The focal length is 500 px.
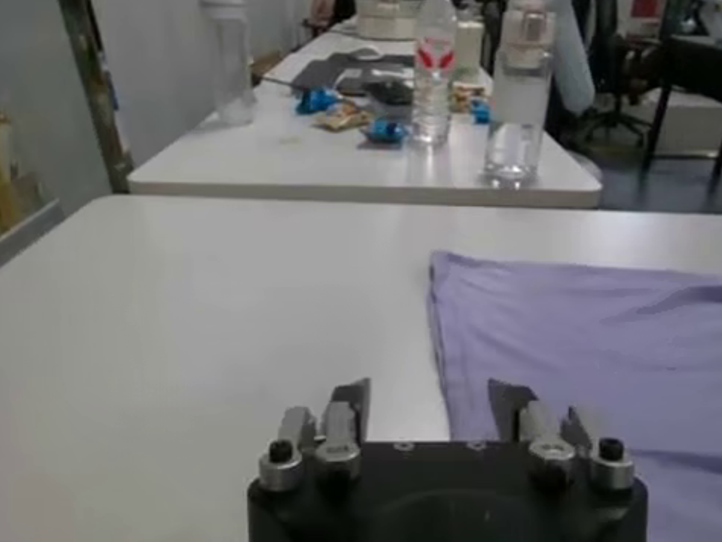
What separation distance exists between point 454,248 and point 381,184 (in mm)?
175

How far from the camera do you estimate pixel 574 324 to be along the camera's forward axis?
1.216 ft

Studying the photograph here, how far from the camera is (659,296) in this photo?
398 mm

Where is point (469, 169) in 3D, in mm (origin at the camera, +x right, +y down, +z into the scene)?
(147, -136, 665)

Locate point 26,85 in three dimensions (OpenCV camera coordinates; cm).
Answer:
(-43.1, -23.9, 67.8)

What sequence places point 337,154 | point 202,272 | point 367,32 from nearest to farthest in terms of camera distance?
point 202,272 → point 337,154 → point 367,32

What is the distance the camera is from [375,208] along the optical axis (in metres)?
0.550

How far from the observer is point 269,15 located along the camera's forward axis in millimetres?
3765

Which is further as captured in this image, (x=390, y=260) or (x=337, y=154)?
(x=337, y=154)

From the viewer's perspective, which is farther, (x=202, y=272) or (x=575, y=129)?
(x=575, y=129)

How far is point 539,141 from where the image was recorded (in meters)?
0.618

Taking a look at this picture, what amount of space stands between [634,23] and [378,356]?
208.07 inches

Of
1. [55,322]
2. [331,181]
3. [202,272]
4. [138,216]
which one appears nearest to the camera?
[55,322]

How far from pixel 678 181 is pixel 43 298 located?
3249 mm

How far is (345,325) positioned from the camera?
14.69 inches

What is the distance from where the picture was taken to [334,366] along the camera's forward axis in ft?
1.095

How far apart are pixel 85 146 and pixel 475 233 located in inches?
21.51

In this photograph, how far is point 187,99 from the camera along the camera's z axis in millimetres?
2525

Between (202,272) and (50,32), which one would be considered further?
(50,32)

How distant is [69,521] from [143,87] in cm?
220.2

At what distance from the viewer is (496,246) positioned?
1.575 feet

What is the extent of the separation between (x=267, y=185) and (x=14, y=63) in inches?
14.39

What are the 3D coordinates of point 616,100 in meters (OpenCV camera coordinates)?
(1.875, -1.244, 3.523)
